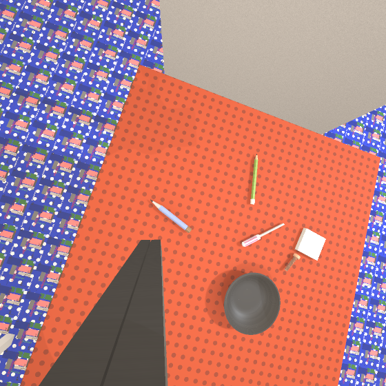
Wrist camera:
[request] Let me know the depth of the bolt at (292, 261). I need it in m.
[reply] I'd say 0.405 meters.
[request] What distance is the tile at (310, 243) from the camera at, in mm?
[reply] Roughly 414 millimeters.
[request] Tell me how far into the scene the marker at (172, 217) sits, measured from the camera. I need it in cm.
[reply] Around 37.2 centimeters.
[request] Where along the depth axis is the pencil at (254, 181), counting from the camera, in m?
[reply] The pencil at (254, 181) sits about 0.407 meters away.
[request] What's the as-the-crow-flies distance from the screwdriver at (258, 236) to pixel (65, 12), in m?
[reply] My estimate is 2.225 meters.
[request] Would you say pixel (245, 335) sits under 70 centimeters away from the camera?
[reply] yep
